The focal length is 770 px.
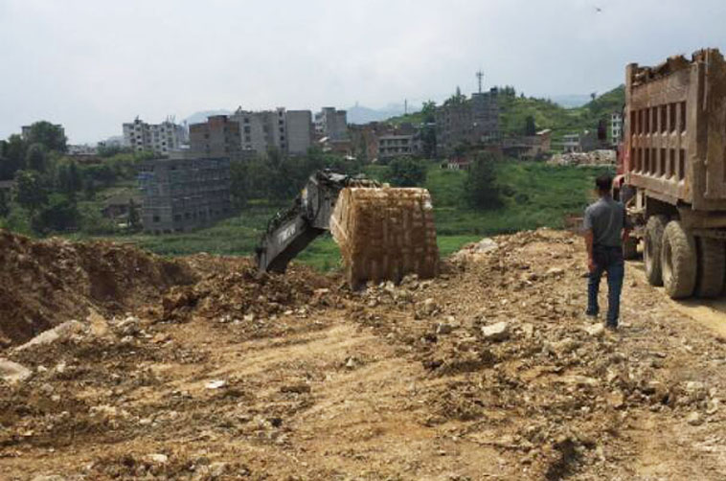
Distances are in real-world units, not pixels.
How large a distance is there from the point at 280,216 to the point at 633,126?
19.0 ft

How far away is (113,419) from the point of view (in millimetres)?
5438

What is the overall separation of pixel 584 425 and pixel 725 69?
13.6 feet

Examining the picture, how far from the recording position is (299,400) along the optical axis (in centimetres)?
571

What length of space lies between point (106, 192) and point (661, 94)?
7136 cm

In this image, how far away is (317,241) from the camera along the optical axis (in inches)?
1746

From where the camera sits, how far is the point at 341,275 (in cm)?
1301

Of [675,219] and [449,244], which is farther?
[449,244]

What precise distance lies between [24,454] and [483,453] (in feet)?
9.55

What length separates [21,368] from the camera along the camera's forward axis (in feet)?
22.6

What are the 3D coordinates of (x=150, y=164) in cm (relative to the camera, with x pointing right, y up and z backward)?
(-1904, 683, -6919)

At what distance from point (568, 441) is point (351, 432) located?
1.37m

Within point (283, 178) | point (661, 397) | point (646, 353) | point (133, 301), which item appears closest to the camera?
point (661, 397)

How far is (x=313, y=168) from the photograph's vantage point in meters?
65.8

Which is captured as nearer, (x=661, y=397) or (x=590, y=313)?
(x=661, y=397)

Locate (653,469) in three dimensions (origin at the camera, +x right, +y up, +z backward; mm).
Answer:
(1645, -1298, -4363)

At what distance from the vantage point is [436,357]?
633 cm

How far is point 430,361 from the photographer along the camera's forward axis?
6.28 m

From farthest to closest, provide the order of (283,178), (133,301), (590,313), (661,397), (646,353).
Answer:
(283,178) > (133,301) > (590,313) > (646,353) > (661,397)

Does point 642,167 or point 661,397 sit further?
point 642,167

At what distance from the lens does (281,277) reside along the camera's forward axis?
10.4m

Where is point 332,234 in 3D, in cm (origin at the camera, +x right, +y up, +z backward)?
(-43, 9, -1110)

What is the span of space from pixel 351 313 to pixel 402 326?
0.96 metres
